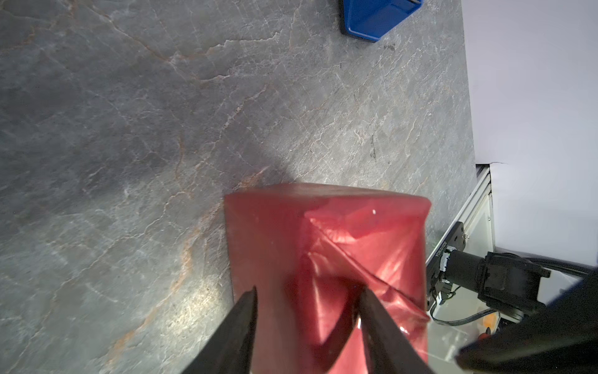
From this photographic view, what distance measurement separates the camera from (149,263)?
155 millimetres

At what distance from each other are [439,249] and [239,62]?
475 millimetres

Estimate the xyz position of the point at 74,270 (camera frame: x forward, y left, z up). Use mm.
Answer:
(133, 144, -51)

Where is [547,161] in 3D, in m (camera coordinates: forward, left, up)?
(0.487, -0.567, 0.048)

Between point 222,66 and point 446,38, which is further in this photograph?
point 446,38

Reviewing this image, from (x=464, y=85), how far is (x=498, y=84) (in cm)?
7.0

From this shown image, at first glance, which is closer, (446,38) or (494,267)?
(494,267)

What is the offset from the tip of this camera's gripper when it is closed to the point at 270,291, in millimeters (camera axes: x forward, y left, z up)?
(10, 15, 1)

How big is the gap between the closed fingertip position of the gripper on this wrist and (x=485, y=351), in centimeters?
8.6

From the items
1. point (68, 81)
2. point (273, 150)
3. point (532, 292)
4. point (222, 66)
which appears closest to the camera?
point (68, 81)

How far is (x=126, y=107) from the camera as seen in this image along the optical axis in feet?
0.461

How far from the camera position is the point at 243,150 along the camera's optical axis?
18.7 centimetres

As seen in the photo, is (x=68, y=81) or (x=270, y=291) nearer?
(x=270, y=291)

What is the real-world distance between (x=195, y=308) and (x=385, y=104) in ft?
1.025

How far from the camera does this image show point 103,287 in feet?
0.462

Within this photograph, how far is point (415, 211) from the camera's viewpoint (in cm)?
10.6

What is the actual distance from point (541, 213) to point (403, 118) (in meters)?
0.552

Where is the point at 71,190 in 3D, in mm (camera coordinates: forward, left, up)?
(129, 142, -4)

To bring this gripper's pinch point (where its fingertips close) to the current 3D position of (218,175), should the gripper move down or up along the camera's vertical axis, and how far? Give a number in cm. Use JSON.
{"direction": "up", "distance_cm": 5.8}

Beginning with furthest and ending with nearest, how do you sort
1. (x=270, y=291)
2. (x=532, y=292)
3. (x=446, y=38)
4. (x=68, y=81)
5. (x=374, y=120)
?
(x=446, y=38), (x=532, y=292), (x=374, y=120), (x=68, y=81), (x=270, y=291)

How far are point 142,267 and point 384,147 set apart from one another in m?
0.296

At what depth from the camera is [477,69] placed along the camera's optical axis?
44.6 cm

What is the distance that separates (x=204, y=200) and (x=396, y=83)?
297 millimetres

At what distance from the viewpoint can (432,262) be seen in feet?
1.355

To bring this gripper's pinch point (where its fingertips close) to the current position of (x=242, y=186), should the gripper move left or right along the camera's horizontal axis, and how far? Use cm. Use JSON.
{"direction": "left", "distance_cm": 5.3}

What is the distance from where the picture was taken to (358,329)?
0.294ft

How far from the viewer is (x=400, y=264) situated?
0.333ft
